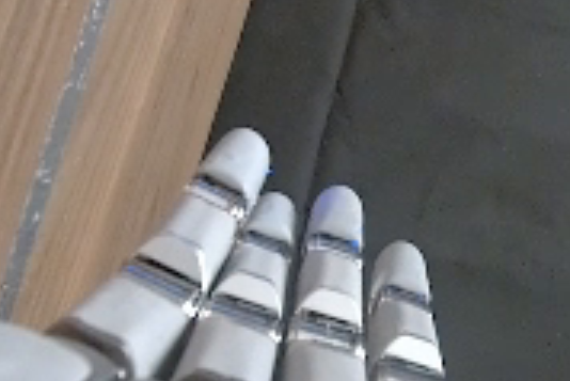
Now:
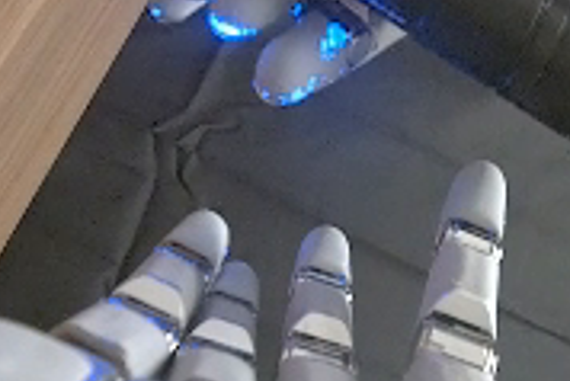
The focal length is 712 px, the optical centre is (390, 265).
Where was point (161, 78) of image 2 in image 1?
out of view
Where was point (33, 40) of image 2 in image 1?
out of view
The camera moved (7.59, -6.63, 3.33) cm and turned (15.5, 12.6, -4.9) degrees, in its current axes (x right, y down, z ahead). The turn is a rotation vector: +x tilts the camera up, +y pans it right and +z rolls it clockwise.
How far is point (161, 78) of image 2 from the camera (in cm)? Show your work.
In image 1: out of view, so can't triangulate
Depth by eye ≈ 59.8 cm
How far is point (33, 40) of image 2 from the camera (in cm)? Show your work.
In image 1: out of view, so can't triangulate
Depth by eye ≈ 42.5 cm
